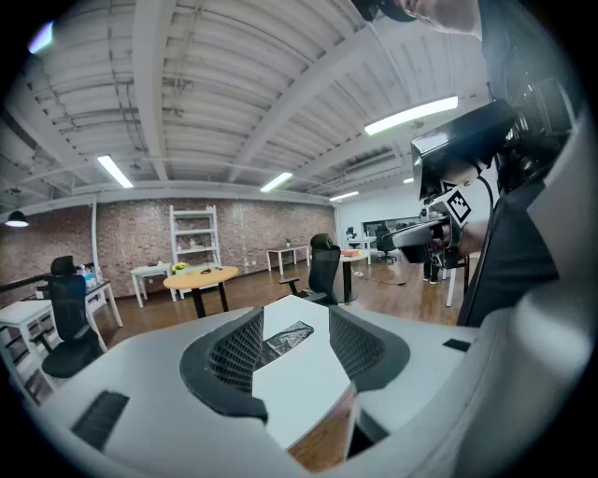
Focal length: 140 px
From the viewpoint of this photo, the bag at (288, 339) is 0.501 m away.
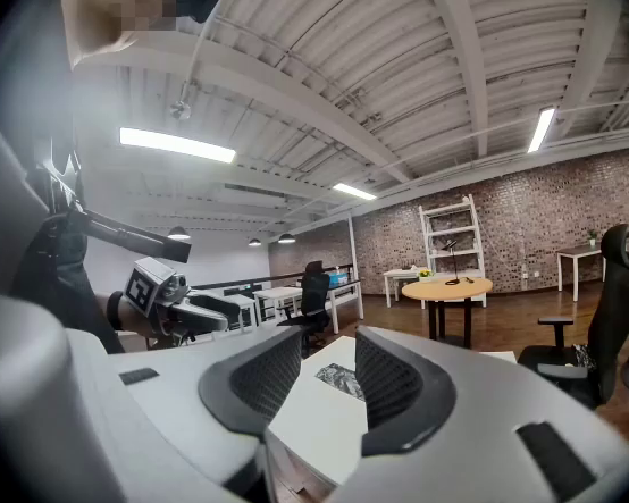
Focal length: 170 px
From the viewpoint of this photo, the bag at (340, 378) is 0.559 m away.
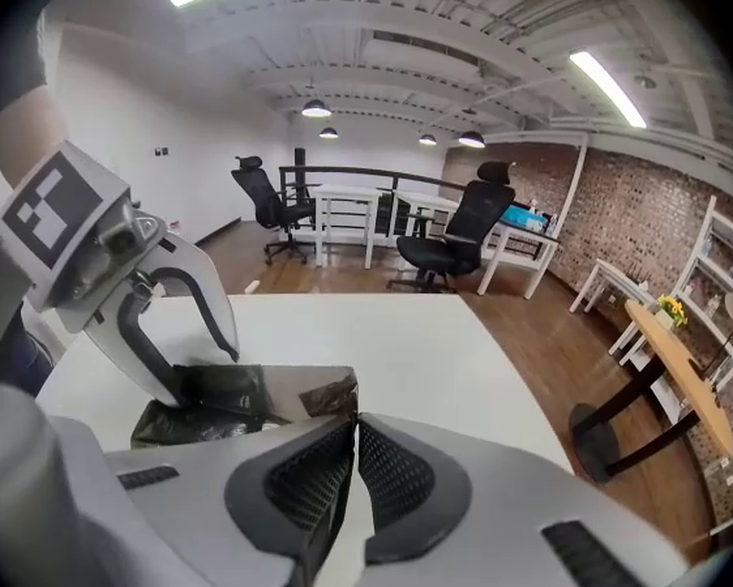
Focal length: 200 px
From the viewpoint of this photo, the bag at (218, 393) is 0.120 m away.
